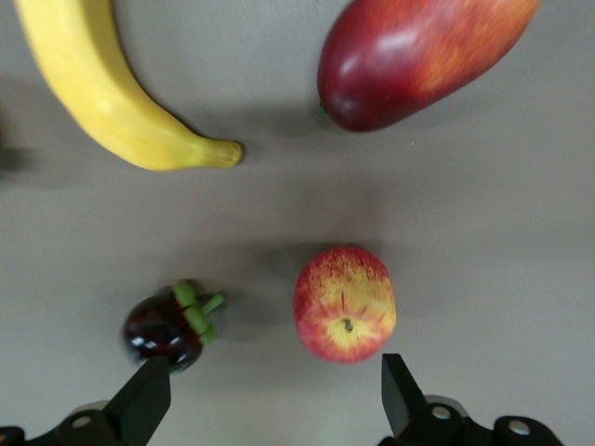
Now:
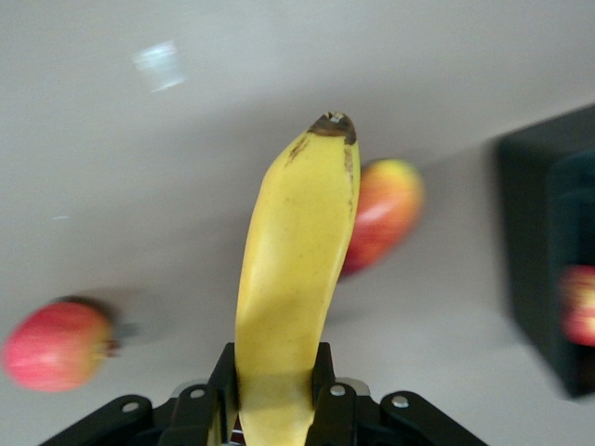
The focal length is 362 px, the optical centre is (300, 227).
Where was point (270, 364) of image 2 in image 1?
moved
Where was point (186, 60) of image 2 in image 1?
out of view
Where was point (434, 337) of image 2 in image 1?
[472, 287]
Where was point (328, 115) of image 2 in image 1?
moved
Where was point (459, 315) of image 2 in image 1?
[518, 261]
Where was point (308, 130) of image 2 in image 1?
moved
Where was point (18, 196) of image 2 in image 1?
out of view
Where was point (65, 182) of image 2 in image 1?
out of view
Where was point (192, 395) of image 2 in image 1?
on the gripper
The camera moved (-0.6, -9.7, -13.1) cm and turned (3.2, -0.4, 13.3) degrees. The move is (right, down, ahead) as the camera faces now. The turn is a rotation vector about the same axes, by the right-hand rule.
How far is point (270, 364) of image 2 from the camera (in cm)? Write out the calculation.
Match in image 1: it moved, so can't triangulate
Depth ≈ 13.0 cm
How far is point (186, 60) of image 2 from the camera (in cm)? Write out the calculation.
Match in image 1: out of view, so can't triangulate
Depth ≈ 27.7 cm
